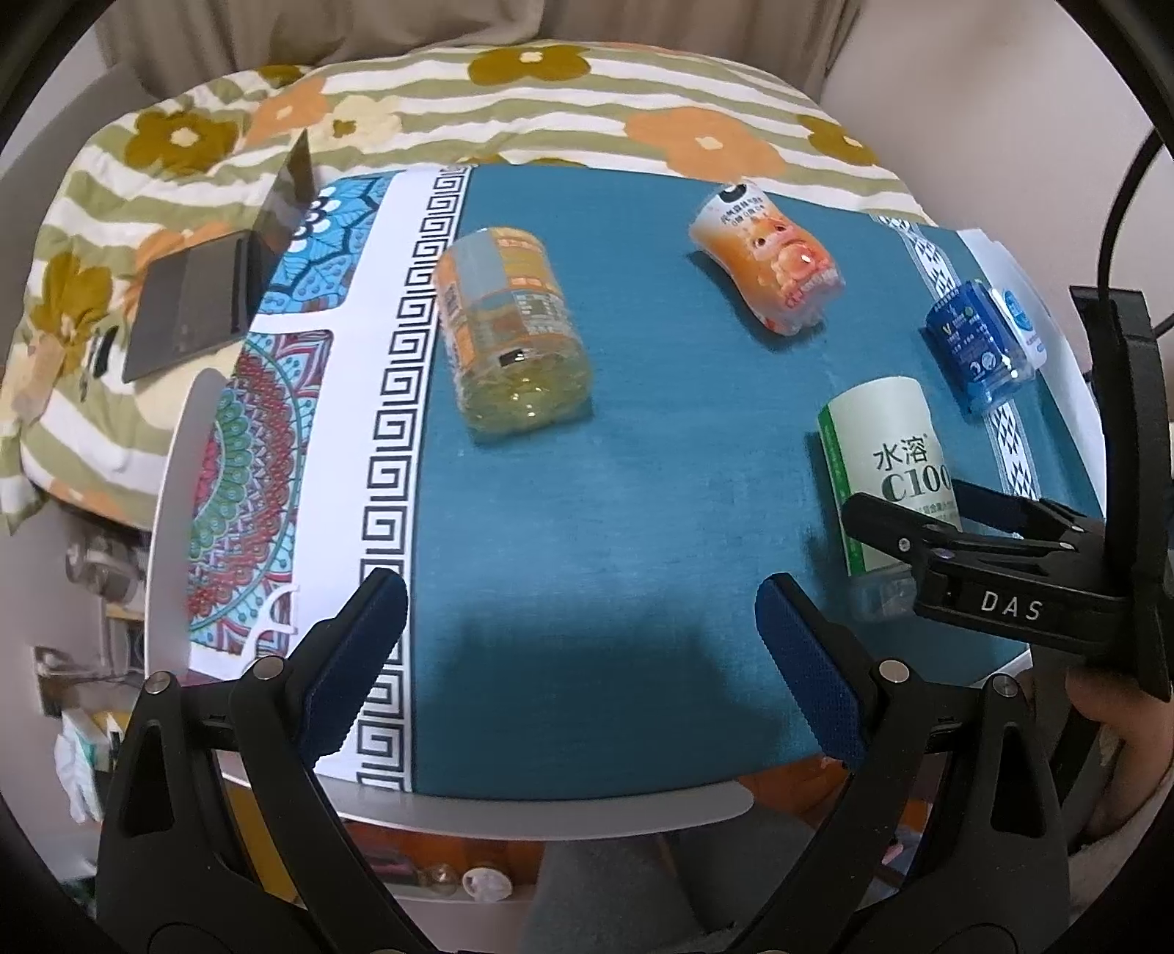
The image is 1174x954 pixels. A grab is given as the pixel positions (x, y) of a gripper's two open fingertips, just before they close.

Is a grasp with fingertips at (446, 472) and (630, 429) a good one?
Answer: No

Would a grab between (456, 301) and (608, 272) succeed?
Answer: No

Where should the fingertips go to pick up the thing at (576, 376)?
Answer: [[423, 351], [586, 313]]

